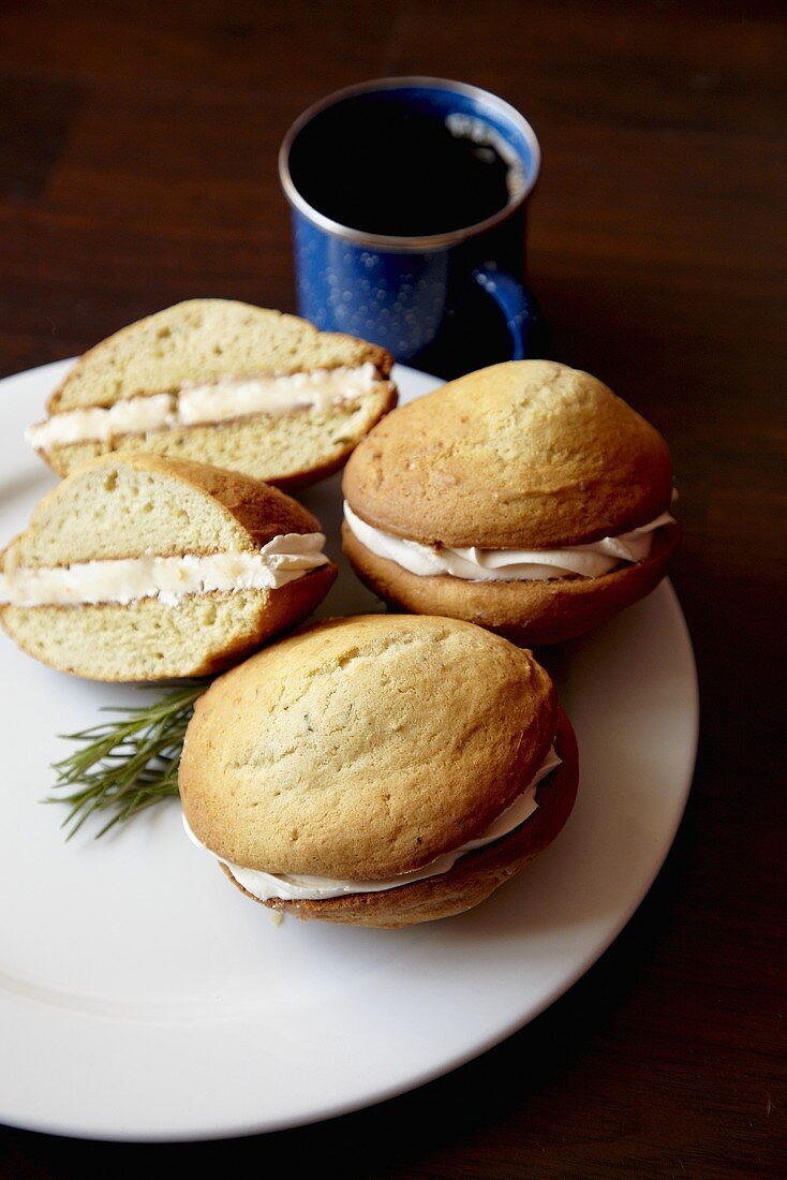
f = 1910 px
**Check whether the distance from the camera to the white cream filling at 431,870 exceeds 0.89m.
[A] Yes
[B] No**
[B] No

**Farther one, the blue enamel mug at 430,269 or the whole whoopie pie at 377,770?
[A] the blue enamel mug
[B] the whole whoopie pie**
[A] the blue enamel mug

